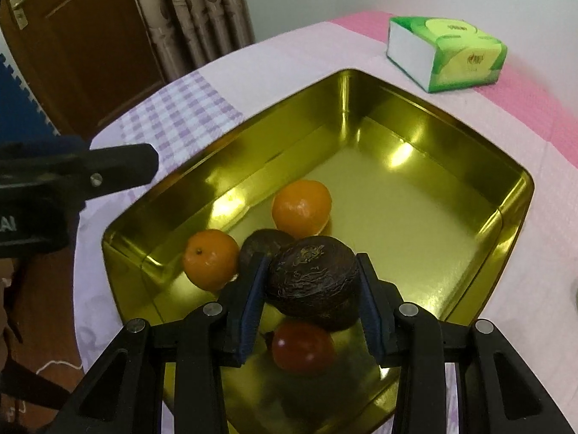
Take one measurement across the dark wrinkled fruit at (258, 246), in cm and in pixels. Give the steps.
Actual span ≈ 3.1 cm
Edges: (238, 257), (286, 232)
Span in the image = sqrt((286 - 238)^2 + (257 - 232)^2) = 54 px
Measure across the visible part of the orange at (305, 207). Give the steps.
Actual span ≈ 3.7 cm
Edges: (272, 216), (331, 201)
Span in the image = sqrt((331 - 272)^2 + (216 - 201)^2) = 61 px
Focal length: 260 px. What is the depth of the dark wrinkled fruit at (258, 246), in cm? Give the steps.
Distance = focal length * actual span / span in the image = 260 * 3.1 / 54 = 14.9 cm
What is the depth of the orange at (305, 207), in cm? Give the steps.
Distance = focal length * actual span / span in the image = 260 * 3.7 / 61 = 15.8 cm
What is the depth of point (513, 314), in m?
0.120
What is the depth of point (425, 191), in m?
0.181
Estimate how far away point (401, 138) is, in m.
0.209
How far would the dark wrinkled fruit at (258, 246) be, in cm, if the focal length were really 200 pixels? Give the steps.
Distance = focal length * actual span / span in the image = 200 * 3.1 / 54 = 11.5 cm
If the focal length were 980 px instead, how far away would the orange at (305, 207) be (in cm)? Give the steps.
Distance = focal length * actual span / span in the image = 980 * 3.7 / 61 = 59.4 cm
